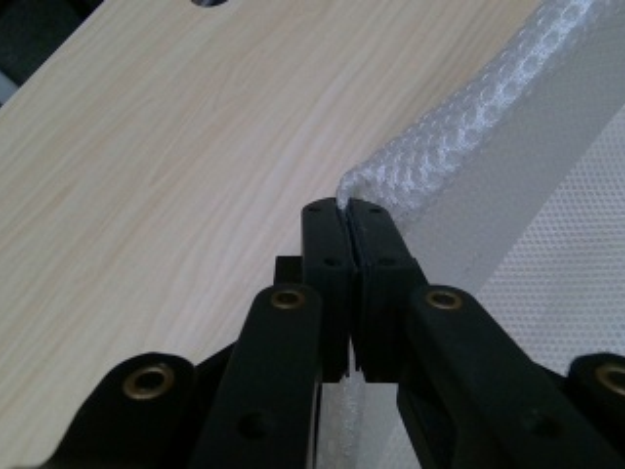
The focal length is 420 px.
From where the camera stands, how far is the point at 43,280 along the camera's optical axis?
0.955 ft

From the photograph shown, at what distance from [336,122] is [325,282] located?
0.766 feet

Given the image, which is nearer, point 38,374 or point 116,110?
point 38,374

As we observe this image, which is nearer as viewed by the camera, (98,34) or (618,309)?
(618,309)

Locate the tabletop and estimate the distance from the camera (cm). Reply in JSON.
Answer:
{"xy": [124, 176], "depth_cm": 31.0}

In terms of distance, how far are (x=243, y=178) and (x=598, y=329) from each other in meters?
0.23

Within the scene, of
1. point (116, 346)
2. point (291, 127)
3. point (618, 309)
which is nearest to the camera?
point (618, 309)

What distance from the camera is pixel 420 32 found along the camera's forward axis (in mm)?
314

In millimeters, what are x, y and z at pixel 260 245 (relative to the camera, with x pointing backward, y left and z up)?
(-276, 34, -7)

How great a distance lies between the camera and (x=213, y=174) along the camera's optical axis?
29.9cm

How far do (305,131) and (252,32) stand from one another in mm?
107

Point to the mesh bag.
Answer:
(485, 127)

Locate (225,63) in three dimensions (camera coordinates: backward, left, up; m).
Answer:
(-0.332, 0.069, 0.135)

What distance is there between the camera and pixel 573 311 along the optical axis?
23.5 cm

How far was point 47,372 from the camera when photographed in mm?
269

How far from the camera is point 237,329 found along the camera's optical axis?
26.0 cm

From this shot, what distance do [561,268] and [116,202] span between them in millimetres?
295

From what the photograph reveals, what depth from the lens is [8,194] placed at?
32.1cm

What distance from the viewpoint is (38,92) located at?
0.35 metres
